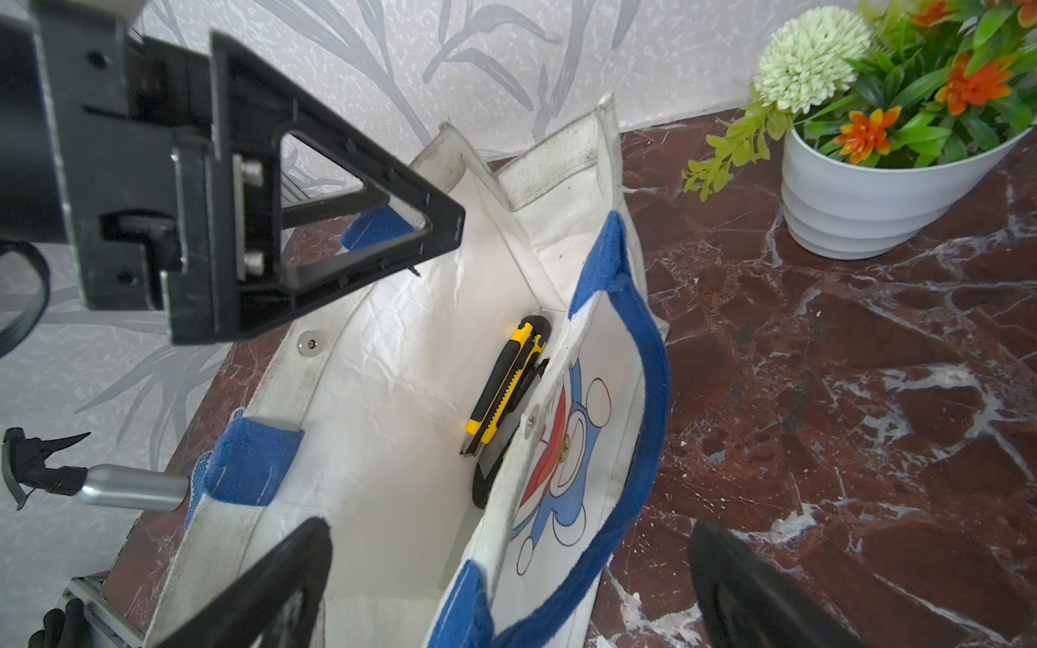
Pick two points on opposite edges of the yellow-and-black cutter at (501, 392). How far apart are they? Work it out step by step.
True size ≈ 15.1 cm
Edge pixels: (473, 454), (538, 315)
Apparent size = √((538 - 473)² + (454 - 315)²) = 153 px
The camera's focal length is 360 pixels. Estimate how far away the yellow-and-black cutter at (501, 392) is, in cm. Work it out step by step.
Depth = focal length · true size / apparent size = 360 · 15.1 / 153 = 35.5 cm
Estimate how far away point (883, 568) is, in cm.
24.0
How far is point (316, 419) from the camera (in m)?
0.22
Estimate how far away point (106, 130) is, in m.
0.08
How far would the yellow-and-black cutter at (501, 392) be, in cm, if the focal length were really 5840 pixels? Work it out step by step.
Depth = focal length · true size / apparent size = 5840 · 15.1 / 153 = 576.4 cm
